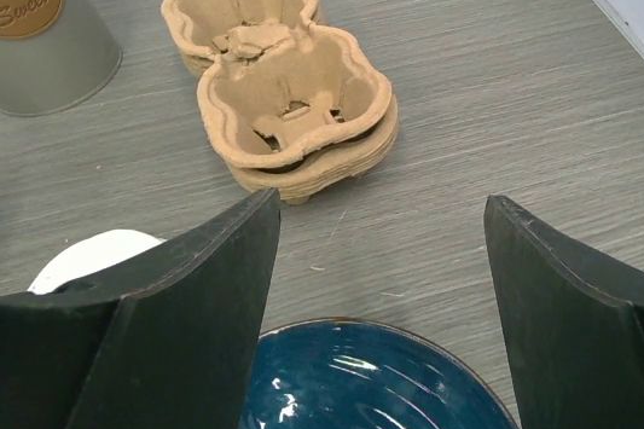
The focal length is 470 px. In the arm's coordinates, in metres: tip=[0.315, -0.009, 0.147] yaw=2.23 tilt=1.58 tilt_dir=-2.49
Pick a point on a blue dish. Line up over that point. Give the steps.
Blue dish: pixel (340, 381)
Going straight down, the gripper lands at: (397, 323)
Error right in the picture: about -0.026 m
Error up in the picture: about -0.025 m
Picture right, in the arm's axes = (cos(yaw), sin(yaw)) = (cos(2.23), sin(2.23)) = (-0.612, 0.790)
Picture up, in the arm's axes = (-sin(yaw), cos(yaw)) = (-0.790, -0.612)
Move = error right * picture right + error up * picture up = -0.026 * (-0.612, 0.790) + (-0.025) * (-0.790, -0.612) = (0.036, -0.005) m
Target = tip + move = (0.315, -0.009) + (0.036, -0.005) = (0.351, -0.014) m
Distance to move = sqrt(0.036^2 + (-0.005)^2) = 0.036 m
Lined up to begin with (within 0.02 m)? 0.036 >= 0.02, so no
